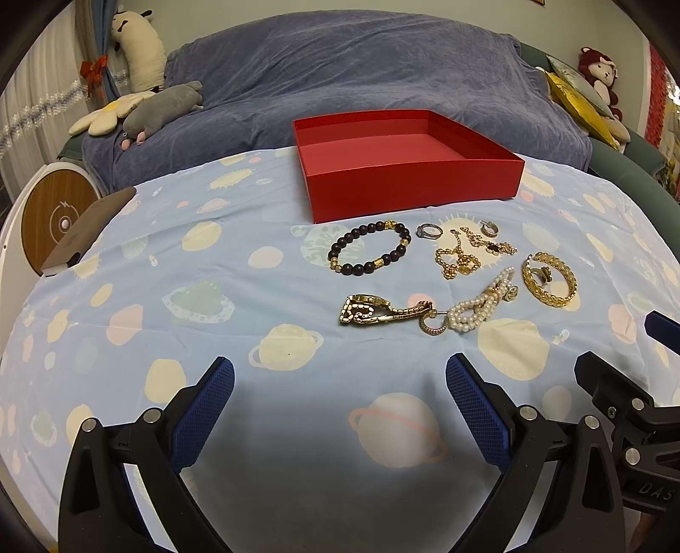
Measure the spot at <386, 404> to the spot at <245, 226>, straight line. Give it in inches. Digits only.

8.1

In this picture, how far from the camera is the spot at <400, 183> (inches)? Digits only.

8.5

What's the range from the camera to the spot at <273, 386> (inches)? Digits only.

5.4

